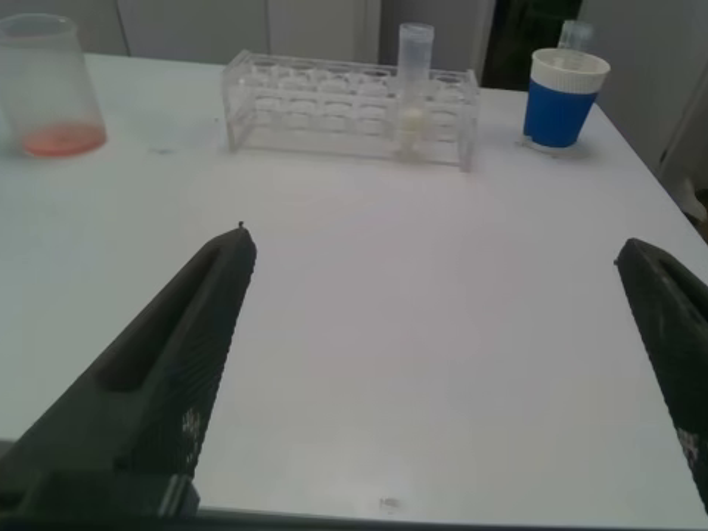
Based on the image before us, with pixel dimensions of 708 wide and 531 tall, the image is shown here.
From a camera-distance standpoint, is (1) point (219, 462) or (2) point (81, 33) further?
(2) point (81, 33)

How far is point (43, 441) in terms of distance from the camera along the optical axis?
0.226ft

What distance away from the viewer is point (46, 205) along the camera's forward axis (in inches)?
15.86

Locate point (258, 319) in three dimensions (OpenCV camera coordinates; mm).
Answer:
(-59, 34, 311)

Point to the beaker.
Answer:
[40,89]

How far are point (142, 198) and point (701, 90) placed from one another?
62.43 inches

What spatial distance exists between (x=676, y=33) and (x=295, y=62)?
52.97 inches

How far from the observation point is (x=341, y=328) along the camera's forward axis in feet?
1.003

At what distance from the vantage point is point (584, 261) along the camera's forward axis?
0.363 metres

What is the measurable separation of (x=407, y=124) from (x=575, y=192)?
173mm

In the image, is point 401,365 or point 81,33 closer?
point 401,365

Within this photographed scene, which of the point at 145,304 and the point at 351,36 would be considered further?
the point at 351,36

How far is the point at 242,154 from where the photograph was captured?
47.9cm

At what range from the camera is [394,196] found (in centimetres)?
42.5

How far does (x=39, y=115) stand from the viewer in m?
0.440

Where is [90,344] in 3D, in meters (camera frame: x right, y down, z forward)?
(-0.153, 0.046, 0.293)

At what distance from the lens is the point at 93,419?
7.2 cm

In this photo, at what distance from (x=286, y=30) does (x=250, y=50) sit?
13.8 cm
